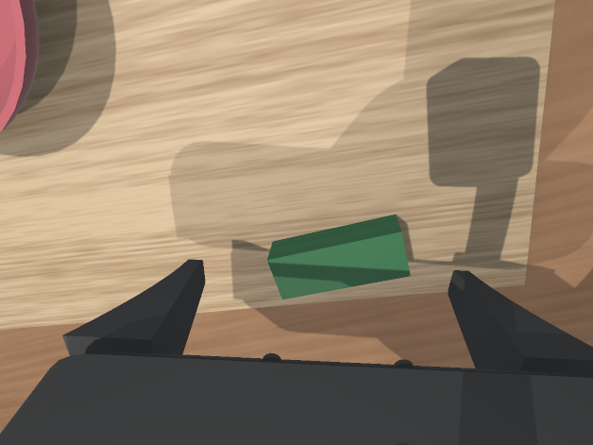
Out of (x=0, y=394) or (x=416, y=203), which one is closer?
(x=416, y=203)

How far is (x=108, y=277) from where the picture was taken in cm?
20.0

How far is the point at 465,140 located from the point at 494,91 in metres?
0.020

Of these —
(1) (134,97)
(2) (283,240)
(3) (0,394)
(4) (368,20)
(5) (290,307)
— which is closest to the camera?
(4) (368,20)

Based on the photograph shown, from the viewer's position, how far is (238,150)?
0.161m

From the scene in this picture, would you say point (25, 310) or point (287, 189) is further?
point (25, 310)

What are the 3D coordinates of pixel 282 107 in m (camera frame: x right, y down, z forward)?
(-0.006, -0.047, 0.151)

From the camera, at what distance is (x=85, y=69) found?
0.497ft

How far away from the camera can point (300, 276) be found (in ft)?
0.549

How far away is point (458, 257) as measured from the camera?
0.175m

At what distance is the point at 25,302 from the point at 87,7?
0.167 meters

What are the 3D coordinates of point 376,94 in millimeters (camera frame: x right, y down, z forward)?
(32, -50, 146)

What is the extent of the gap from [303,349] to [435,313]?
76 mm

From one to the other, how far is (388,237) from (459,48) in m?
0.076

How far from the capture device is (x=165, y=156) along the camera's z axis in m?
0.165

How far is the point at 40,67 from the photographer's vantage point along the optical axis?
0.153 metres

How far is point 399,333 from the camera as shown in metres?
0.201
